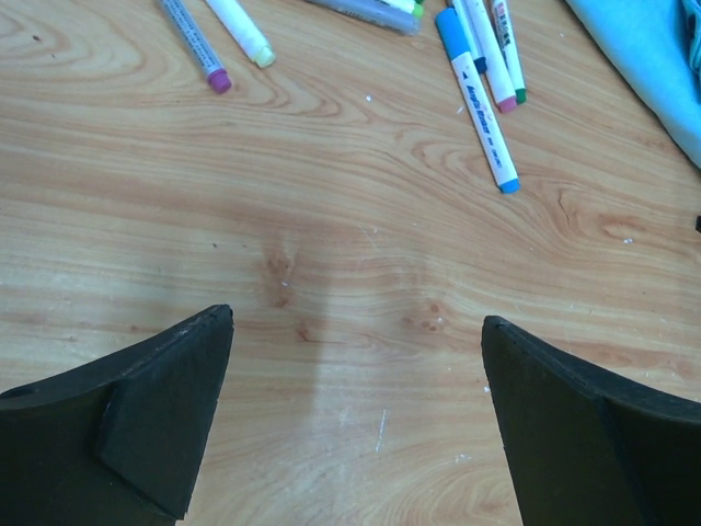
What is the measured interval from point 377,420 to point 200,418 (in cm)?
12.1

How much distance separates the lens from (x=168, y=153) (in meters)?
0.20

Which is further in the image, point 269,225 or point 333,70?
point 333,70

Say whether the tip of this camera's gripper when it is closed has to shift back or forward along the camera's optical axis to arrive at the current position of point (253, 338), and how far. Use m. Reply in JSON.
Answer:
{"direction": "forward", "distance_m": 0.057}

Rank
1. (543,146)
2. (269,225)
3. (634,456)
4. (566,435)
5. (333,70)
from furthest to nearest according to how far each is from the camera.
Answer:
(543,146) > (333,70) > (269,225) > (566,435) > (634,456)

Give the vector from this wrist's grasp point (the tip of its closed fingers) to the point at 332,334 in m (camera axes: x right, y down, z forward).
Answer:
(-0.012, 0.016, 0.072)

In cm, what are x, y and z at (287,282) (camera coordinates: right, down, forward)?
(-3.5, 0.8, 21.6)

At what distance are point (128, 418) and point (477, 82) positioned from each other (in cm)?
26.4

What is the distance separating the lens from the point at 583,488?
0.264ft

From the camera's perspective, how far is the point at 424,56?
268 mm

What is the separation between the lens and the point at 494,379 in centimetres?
13.3

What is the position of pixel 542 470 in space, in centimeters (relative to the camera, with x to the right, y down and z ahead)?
(4.3, 4.7, 9.8)

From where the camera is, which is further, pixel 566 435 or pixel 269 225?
pixel 269 225

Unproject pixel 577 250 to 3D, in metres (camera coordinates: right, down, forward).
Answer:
(0.154, -0.011, 0.296)

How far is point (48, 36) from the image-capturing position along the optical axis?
18.9cm

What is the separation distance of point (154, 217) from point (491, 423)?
0.702 feet

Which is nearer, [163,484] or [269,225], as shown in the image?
[163,484]

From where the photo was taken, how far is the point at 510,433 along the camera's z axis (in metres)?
0.12

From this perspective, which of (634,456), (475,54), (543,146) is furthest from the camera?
(543,146)

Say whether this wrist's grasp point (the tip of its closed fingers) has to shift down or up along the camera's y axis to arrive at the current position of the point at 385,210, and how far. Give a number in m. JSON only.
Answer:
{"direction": "up", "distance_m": 0.050}

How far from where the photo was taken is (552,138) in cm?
30.2

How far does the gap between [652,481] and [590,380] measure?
26 mm

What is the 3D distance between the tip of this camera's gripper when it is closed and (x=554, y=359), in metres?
0.07

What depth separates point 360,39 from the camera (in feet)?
0.83

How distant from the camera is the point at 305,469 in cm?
20.7

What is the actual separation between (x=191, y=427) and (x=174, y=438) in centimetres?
1.0

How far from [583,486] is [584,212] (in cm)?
26.6
